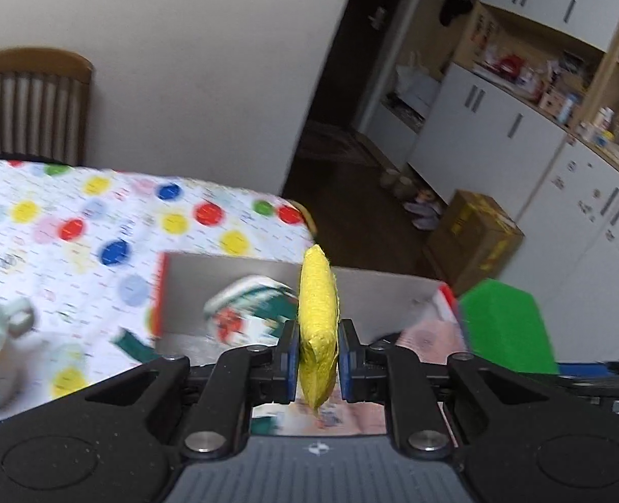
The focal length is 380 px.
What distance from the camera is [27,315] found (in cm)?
25.6

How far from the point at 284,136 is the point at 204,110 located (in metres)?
0.307

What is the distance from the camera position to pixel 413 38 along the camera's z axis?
2.566 metres

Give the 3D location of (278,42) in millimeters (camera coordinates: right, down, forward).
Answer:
(-102, -661, 1078)

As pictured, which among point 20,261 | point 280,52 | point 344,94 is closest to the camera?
point 20,261

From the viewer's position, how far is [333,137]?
2.918 m

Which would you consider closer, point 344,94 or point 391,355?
point 391,355

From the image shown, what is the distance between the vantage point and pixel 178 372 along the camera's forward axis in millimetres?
88

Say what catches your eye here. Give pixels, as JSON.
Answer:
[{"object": "thin yellow sponge", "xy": [319, 321]}]

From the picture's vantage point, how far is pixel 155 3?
34.16 inches

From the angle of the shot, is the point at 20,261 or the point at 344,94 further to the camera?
the point at 344,94

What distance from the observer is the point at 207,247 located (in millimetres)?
471

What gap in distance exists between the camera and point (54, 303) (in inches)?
12.94

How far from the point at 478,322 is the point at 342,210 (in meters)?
1.960

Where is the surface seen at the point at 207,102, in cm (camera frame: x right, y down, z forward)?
(-33.5, -48.0, 114.3)

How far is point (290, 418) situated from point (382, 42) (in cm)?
305.2

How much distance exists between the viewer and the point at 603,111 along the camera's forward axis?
4.462 ft

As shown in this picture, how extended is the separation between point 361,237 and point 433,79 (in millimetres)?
1436
